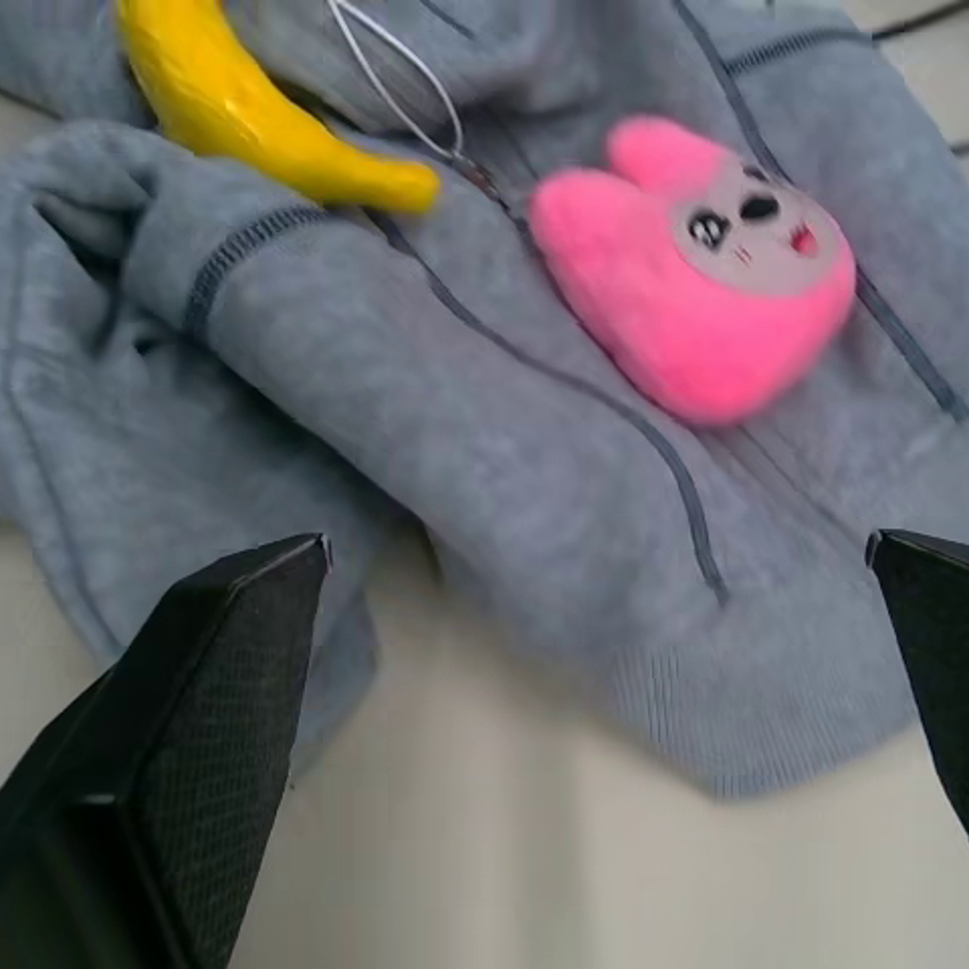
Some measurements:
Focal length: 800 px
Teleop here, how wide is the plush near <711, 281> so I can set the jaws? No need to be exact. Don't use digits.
Four inches.
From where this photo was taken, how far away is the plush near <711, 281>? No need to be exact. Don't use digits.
Nine inches.
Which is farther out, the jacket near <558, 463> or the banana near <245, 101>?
The banana.
